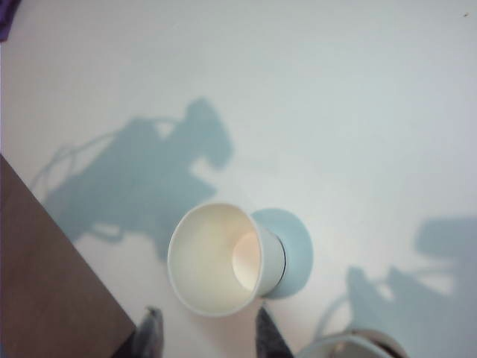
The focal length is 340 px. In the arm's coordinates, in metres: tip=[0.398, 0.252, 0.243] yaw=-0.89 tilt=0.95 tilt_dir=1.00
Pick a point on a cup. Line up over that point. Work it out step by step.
Cup: at (226, 261)
Spot straight below the gripper: (335, 302)
Error right in the image ≈ -0.098 m
Error up in the image ≈ 0.033 m
Image right, in the arm's axes = (cos(yaw), sin(yaw)) = (cos(-0.89), sin(-0.89)) = (0.629, -0.777)
Image up, in the arm's axes = (-sin(yaw), cos(yaw)) = (0.777, 0.629)
Move = error right × image right + error up × image up = -0.098 × (0.629, -0.777) + 0.033 × (0.777, 0.629) = (-0.036, 0.097) m
Goal = tip + move = (0.398, 0.252) + (-0.036, 0.097) = (0.362, 0.349) m
Distance to move = √((-0.036)² + 0.097²) = 0.103 m
Lined up to begin with (within 0.02 m)? 0.103 ≥ 0.02, so no
